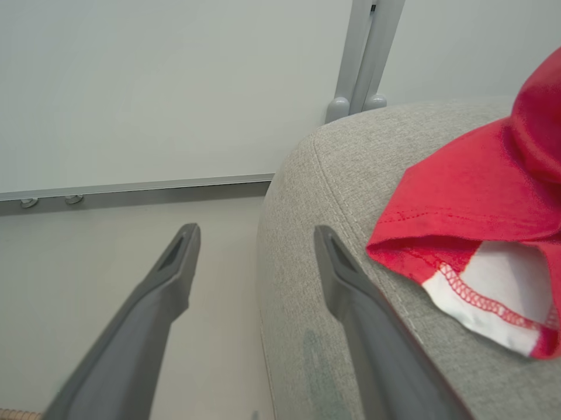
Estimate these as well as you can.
1. In terms of distance to the camera, which is greater: the metal post seen at (367, 60) or the plain red garment seen at (504, 199)?
metal post
2. In terms of distance to the camera, which is greater: the spot at pixel (196, 334) or the grey seat seen at (340, 174)?
spot at pixel (196, 334)
3. In terms of distance to the camera, which is greater: the spot at pixel (169, 361) or the spot at pixel (366, 45)?
spot at pixel (366, 45)
4. In terms of distance to the camera, which is greater: the spot at pixel (305, 264) or the spot at pixel (453, 56)?
spot at pixel (453, 56)
5. What distance is the spot at pixel (47, 133) from the camera at in centimeters? Digits only.
44.2
6. The spot at pixel (505, 41) — depth in centimeters? Digits only.
50.1
7. Now find how far the plain red garment seen at (504, 199) is from the spot at pixel (453, 56). Report lengths in centimeters. Digits only.
47.9
